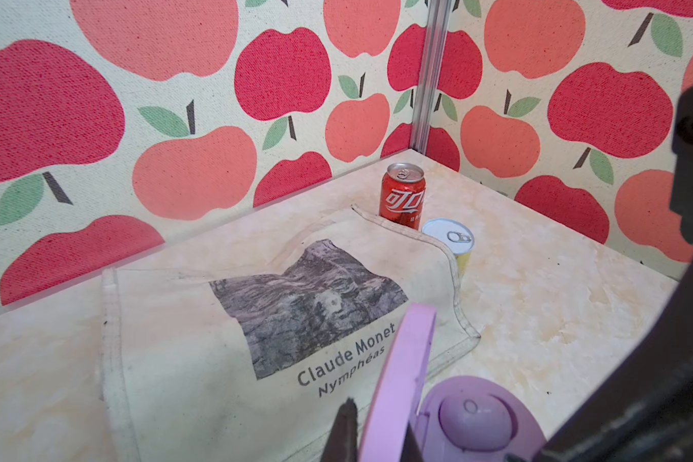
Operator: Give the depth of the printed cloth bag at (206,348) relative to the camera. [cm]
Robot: 27.3 centimeters
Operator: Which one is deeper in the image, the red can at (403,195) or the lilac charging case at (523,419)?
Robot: the red can
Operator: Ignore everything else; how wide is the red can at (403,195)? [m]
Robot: 0.063 meters
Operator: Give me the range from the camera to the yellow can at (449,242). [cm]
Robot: 46.7 centimeters
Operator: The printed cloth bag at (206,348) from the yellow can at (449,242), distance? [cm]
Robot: 31.6 centimeters
